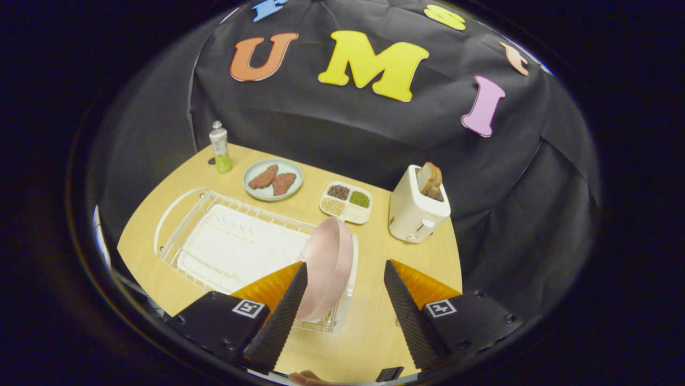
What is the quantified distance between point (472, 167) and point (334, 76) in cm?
70.2

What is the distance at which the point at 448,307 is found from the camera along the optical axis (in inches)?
2.26

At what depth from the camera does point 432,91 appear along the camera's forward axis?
1.433 ft

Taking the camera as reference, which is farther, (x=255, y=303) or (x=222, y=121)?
(x=222, y=121)

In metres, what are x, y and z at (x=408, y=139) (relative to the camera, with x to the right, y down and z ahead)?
(0.229, -0.250, 0.591)

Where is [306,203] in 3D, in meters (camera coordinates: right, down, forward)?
(-0.127, 0.024, 0.523)

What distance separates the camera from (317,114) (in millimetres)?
567

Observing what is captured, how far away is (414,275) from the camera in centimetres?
11.0

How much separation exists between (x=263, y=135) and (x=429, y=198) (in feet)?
2.301

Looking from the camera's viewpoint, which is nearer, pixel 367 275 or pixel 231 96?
pixel 367 275

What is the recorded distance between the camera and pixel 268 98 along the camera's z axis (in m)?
0.520

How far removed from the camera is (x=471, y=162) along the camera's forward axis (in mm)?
595

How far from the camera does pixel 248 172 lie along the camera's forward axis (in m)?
0.531

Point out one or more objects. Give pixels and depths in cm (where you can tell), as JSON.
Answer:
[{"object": "pink plate", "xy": [327, 265]}, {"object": "round wooden table", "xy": [369, 321], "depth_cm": 29.2}, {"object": "green-and-white bottle", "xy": [220, 147], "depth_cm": 42.8}, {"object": "white wire dish rack", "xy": [235, 244]}]

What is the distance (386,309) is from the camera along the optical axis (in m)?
0.325

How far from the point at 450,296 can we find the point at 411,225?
0.395 metres

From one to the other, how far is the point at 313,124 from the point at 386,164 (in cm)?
34.1
